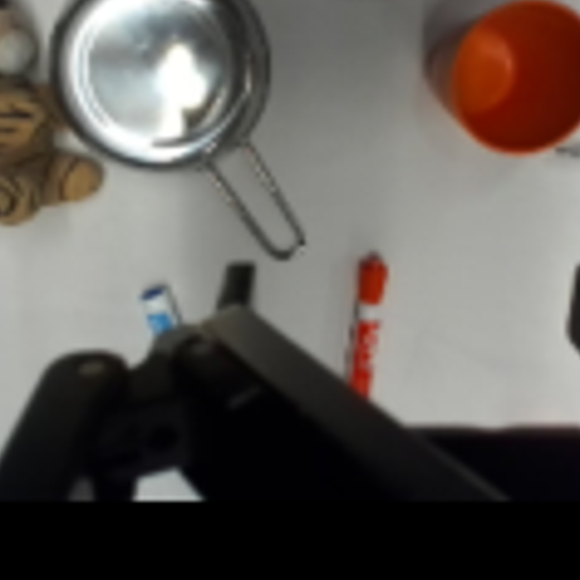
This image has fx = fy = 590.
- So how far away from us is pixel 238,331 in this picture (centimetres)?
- around 10.7 cm
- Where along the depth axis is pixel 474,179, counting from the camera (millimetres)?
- around 395 mm
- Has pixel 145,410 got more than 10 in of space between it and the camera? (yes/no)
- no
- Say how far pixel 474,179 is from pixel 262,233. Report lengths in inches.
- around 5.8 in
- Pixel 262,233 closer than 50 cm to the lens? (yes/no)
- yes
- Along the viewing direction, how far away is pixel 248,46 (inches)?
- around 12.1 in
